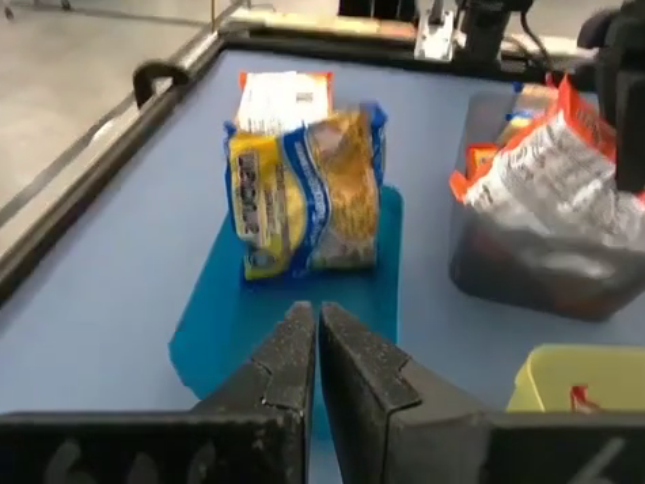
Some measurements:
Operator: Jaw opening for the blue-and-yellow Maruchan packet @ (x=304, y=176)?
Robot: About 0.114 m across.
